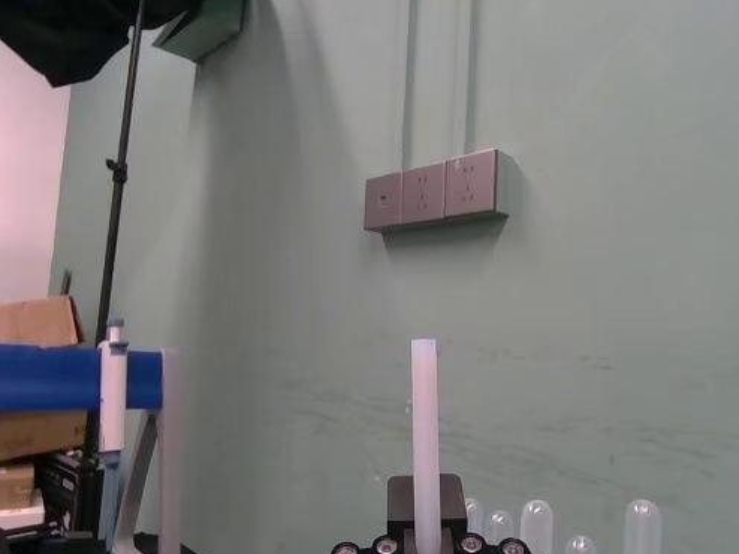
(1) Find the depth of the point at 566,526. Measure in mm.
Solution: 700 mm
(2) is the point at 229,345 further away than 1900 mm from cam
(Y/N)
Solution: N
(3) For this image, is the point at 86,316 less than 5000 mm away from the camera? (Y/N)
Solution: Y
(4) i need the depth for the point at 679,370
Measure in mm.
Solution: 624 mm
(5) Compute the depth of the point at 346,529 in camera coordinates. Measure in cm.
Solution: 98.7 cm
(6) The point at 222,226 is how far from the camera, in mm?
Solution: 1419 mm
